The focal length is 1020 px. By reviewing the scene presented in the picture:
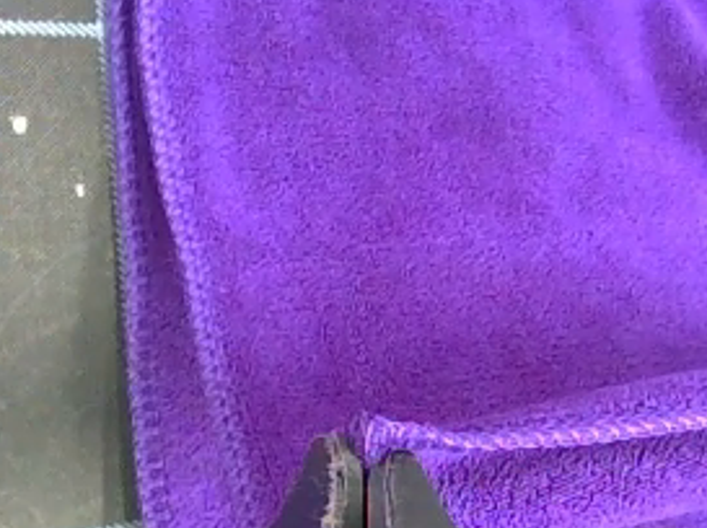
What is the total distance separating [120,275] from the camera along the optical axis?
0.224 m

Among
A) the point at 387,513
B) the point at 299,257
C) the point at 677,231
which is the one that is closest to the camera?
the point at 387,513

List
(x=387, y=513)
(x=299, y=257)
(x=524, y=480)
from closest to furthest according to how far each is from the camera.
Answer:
(x=387, y=513) → (x=524, y=480) → (x=299, y=257)

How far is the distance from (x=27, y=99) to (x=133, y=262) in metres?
0.040

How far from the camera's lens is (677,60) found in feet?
0.953

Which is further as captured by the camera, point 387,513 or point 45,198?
point 45,198

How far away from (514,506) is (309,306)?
82 mm

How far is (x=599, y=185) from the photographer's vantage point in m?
0.279

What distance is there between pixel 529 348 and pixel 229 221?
0.086 m

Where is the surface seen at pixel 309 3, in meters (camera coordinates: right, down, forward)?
(-0.010, -0.061, 0.245)

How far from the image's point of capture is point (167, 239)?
226 millimetres

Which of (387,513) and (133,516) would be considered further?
(133,516)

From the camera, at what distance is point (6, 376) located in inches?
8.34

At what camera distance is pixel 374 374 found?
0.244m

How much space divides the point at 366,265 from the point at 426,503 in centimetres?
13.5

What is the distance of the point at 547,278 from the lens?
26.9 centimetres

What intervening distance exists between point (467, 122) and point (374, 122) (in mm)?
27

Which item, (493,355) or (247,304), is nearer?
(247,304)

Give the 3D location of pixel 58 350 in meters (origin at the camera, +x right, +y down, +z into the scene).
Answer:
(-0.062, 0.019, 0.217)

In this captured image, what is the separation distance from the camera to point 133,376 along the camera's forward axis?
221mm

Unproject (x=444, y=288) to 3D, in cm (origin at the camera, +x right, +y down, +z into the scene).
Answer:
(2.3, 0.6, 25.5)

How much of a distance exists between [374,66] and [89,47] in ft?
0.221

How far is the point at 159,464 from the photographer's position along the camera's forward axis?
0.220 m
